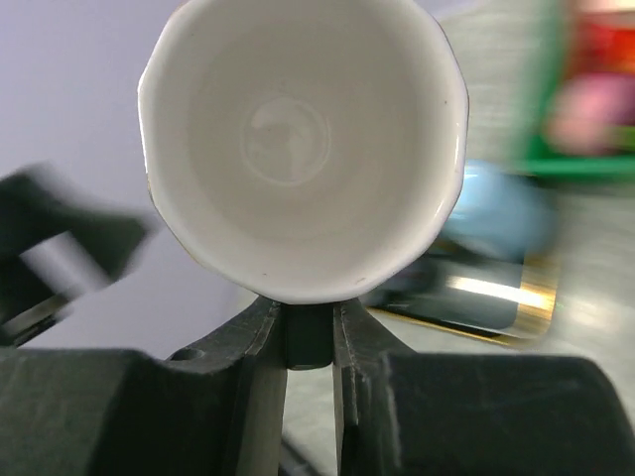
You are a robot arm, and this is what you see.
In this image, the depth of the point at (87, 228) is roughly 260 millimeters.
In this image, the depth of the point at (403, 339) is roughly 504 millimeters.
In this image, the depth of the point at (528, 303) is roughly 396 millimeters.
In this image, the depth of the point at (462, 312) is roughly 449 millimeters.
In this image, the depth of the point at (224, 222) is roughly 109 millimeters.
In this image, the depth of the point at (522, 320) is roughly 396 millimeters.
